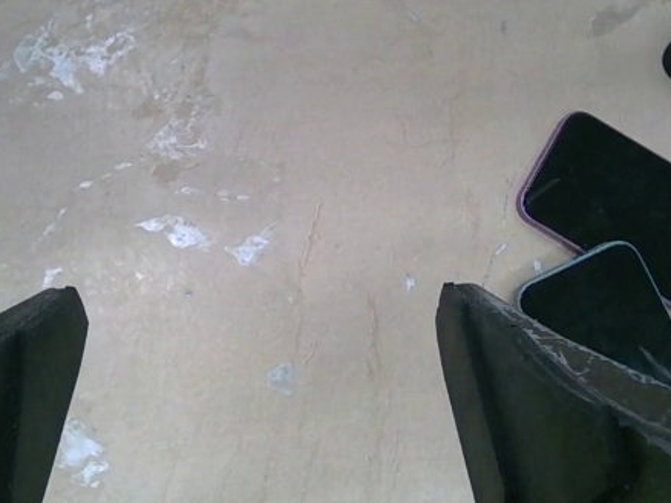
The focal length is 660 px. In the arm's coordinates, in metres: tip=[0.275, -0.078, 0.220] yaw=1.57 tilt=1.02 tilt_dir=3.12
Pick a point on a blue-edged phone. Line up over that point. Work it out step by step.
Blue-edged phone: at (608, 312)
Spot straight below the gripper: (267, 305)
Gap right in the image ≈ 0.180 m
Gap up in the image ≈ -0.004 m
Image right, in the arm's axes = (cos(yaw), sin(yaw)) = (cos(1.57), sin(1.57)) = (0.001, 1.000)
Image up, in the arm's axes = (-sin(yaw), cos(yaw)) = (-1.000, 0.001)
Move = gap right × image right + gap up × image up = 0.180 × (0.001, 1.000) + (-0.004) × (-1.000, 0.001) = (0.004, 0.180) m
New position = tip + move = (0.275, -0.078) + (0.004, 0.180) = (0.279, 0.102) m
Length of the move = √(0.004² + 0.180²) = 0.180 m
Already lined up (within 0.02 m)? 0.180 ≥ 0.02, so no
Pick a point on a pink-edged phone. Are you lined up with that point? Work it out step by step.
Pink-edged phone: at (656, 224)
Spot straight below the gripper: (267, 305)
Gap right in the image ≈ 0.212 m
Gap up in the image ≈ 0.043 m
Image right, in the arm's axes = (cos(yaw), sin(yaw)) = (cos(1.57), sin(1.57)) = (0.001, 1.000)
Image up, in the arm's axes = (-sin(yaw), cos(yaw)) = (-1.000, 0.001)
Move = gap right × image right + gap up × image up = 0.212 × (0.001, 1.000) + 0.043 × (-1.000, 0.001) = (-0.043, 0.212) m
New position = tip + move = (0.275, -0.078) + (-0.043, 0.212) = (0.232, 0.134) m
Length of the move = √((-0.043)² + 0.212²) = 0.216 m
Lined up (within 0.02 m)? 0.216 ≥ 0.02, so no
